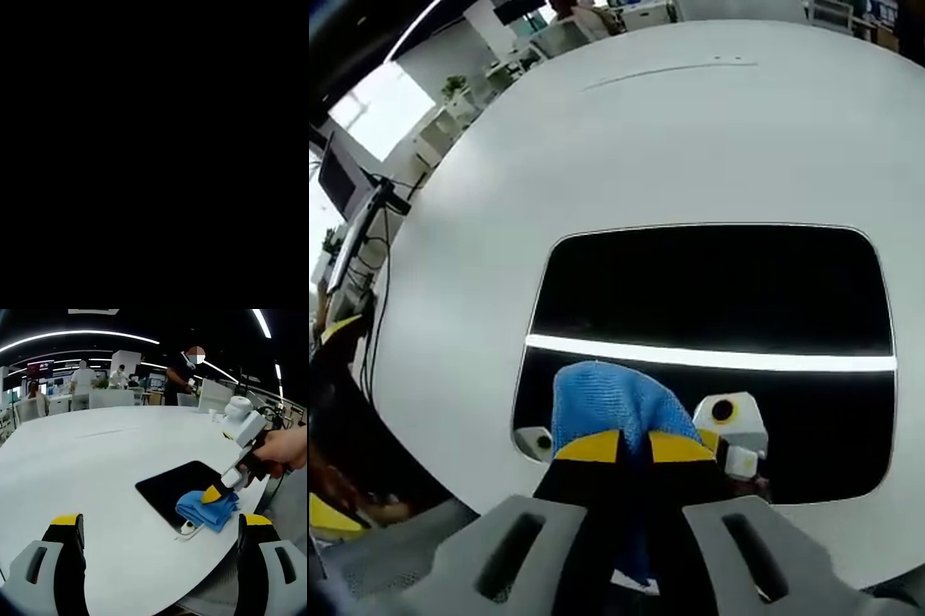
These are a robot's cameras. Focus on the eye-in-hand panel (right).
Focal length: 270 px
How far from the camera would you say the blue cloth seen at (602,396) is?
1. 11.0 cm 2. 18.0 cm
1
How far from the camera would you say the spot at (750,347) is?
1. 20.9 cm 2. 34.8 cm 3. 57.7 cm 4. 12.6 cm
4
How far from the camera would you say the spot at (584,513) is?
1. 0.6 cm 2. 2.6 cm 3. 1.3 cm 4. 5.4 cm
4
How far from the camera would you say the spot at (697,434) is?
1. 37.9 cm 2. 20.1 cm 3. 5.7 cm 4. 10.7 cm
4
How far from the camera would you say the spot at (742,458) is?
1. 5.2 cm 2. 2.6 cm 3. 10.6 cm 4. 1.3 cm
3
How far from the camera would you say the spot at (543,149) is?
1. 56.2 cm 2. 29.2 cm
2
